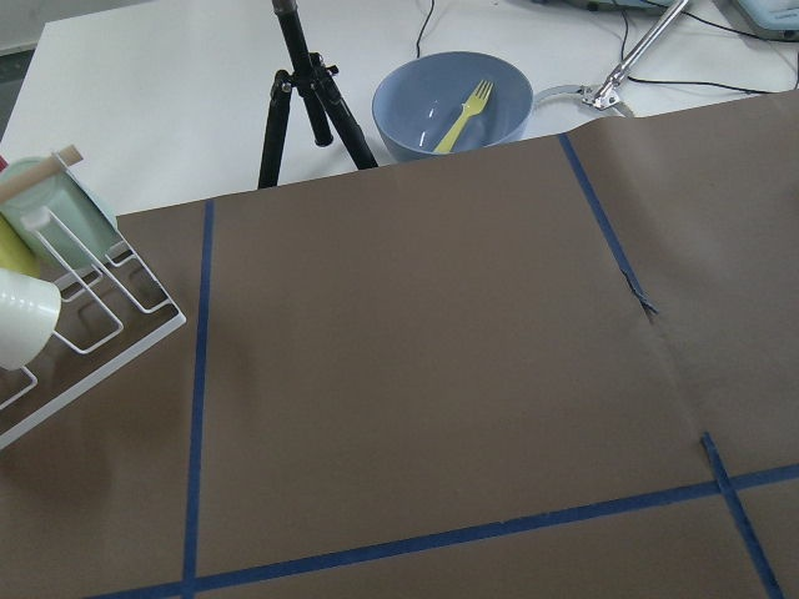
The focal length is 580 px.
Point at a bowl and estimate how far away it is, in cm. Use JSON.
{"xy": [417, 100], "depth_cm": 76.7}
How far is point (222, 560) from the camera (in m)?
0.432
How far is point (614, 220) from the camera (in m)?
0.571
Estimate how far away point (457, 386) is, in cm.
49.1
